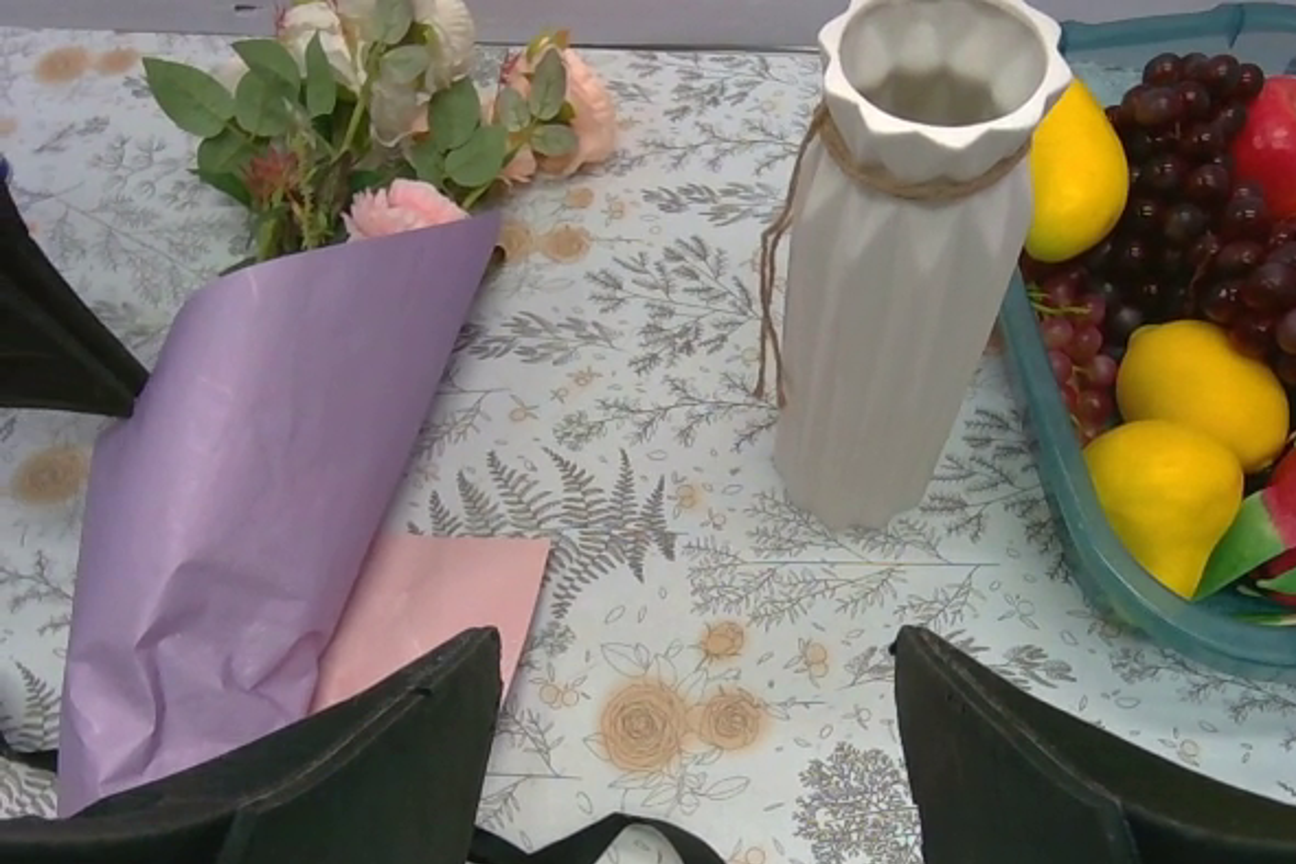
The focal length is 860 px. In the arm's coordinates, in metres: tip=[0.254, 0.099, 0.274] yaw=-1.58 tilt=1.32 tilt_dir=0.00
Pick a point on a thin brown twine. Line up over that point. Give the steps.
Thin brown twine: pixel (880, 180)
Going straight down, the gripper lands at: (733, 831)
Error right in the picture ≈ 0.051 m
Error up in the picture ≈ 0.155 m
Picture right, in the arm's axes = (cos(yaw), sin(yaw)) = (cos(-1.58), sin(-1.58)) = (-0.009, -1.000)
Picture up, in the arm's axes = (-sin(yaw), cos(yaw)) = (1.000, -0.009)
Move = error right × picture right + error up × picture up = 0.051 × (-0.009, -1.000) + 0.155 × (1.000, -0.009) = (0.155, -0.052) m
Goal = tip + move = (0.254, 0.099) + (0.155, -0.052) = (0.409, 0.047) m
Length of the move = √(0.155² + (-0.052)²) = 0.163 m
Lined up before the move (within 0.02 m)? 0.163 ≥ 0.02, so no
